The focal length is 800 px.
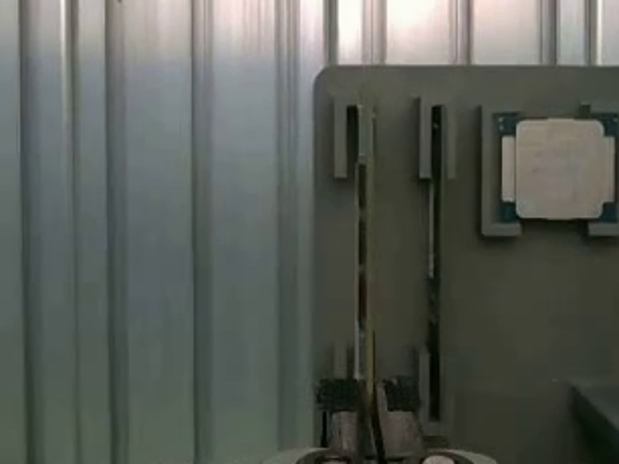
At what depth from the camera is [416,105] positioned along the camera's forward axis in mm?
352

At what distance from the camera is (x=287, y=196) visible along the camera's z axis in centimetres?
36.6

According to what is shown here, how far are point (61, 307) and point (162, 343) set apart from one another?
50 millimetres

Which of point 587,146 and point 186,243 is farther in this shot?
point 186,243

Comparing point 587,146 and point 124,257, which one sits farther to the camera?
point 124,257

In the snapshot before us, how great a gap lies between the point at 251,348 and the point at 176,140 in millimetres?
102

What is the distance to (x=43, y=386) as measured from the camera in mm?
378

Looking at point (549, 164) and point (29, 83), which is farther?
point (29, 83)

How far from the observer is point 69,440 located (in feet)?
1.248

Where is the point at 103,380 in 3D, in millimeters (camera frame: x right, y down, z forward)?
(-96, 68, 377)

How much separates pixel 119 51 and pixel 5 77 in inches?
2.14

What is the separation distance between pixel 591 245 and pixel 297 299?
0.135m

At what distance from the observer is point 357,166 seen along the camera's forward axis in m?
0.338

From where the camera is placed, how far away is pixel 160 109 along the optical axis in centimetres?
36.3

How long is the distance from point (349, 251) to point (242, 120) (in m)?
0.077

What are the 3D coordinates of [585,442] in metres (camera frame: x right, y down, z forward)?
(0.125, 0.095, 0.365)

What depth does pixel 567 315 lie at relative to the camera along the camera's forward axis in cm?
35.9

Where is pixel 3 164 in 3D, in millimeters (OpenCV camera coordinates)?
(-142, -32, 367)

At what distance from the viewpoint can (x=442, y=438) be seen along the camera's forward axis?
1.189ft

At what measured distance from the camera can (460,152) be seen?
351 millimetres

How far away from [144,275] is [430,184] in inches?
5.41
